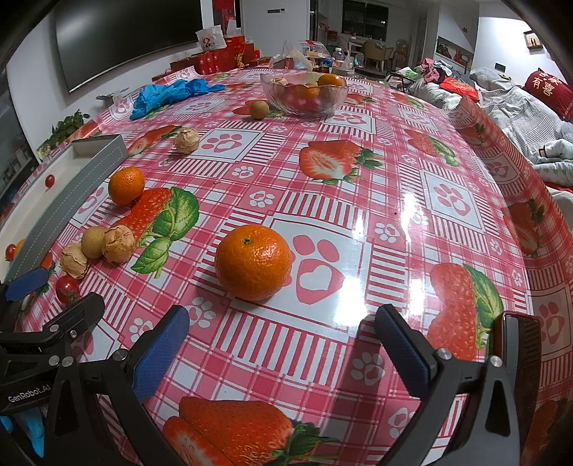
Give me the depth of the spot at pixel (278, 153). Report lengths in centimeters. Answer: About 20.3 cm from the camera.
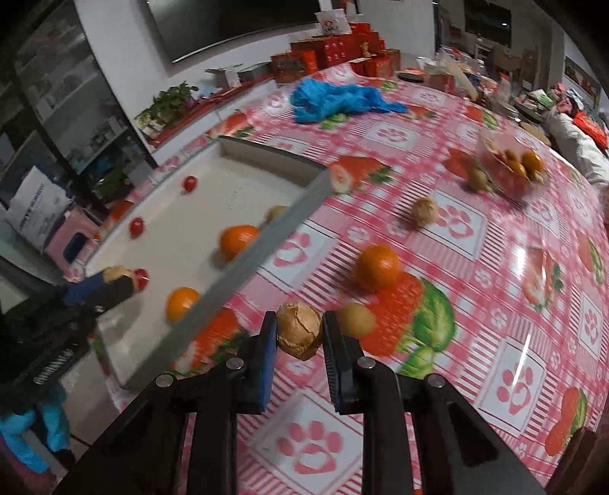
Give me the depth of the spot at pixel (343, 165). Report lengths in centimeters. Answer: About 27.3 cm from the camera.
